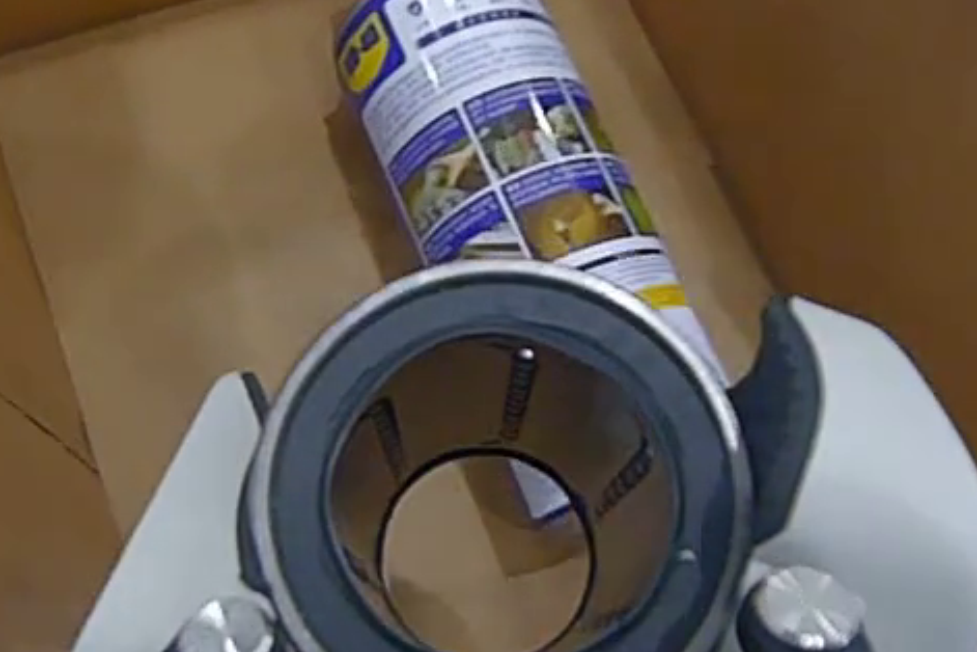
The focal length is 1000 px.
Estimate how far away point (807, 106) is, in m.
0.28
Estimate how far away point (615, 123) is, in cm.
33.2
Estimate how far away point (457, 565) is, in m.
0.29
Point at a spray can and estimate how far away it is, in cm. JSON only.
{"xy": [496, 154], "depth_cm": 25.4}
